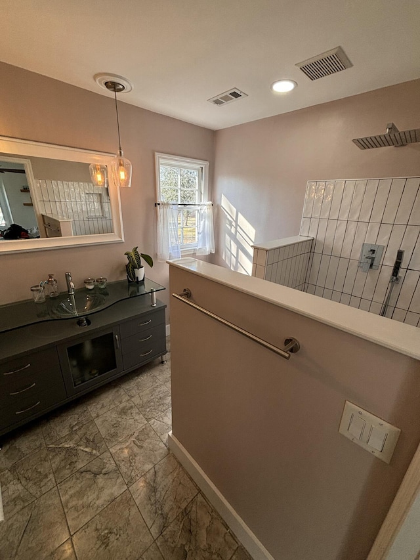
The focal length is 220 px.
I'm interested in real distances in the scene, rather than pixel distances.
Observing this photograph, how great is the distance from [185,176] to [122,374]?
7.29 feet

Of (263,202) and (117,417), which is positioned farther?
(263,202)

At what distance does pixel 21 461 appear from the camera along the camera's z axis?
1.42m

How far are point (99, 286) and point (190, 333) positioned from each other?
4.55ft

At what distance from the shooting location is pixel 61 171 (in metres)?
1.77

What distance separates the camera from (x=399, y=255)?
1662 millimetres

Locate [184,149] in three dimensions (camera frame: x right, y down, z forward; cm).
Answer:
(-28, -145, 246)

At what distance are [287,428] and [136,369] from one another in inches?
69.9

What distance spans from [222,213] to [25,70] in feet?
6.62

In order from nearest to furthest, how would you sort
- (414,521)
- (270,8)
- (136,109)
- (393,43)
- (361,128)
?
(414,521) → (270,8) → (393,43) → (361,128) → (136,109)

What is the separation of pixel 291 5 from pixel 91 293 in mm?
2218

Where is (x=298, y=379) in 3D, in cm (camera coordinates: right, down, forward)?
(29, 33, 73)

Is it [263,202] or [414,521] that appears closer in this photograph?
[414,521]

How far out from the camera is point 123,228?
221 cm

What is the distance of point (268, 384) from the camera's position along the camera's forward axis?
833 mm

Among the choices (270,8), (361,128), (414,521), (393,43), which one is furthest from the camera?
(361,128)

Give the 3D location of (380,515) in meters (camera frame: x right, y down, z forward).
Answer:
(0.48, 0.66, 0.63)

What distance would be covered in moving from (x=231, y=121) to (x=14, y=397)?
3006mm

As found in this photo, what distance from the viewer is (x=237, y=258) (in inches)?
109

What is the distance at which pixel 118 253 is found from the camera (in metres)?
2.24

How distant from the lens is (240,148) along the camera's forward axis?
8.11ft

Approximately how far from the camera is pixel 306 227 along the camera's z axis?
2125 mm
